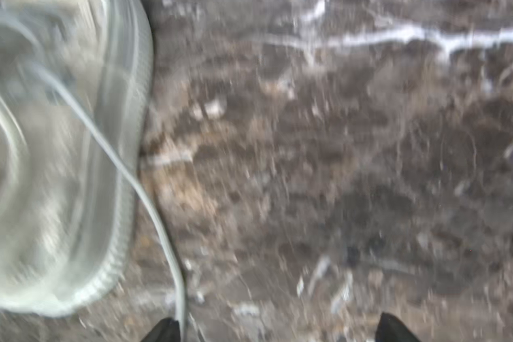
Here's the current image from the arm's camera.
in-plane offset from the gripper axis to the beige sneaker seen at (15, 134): left 12.5 cm, up 4.5 cm
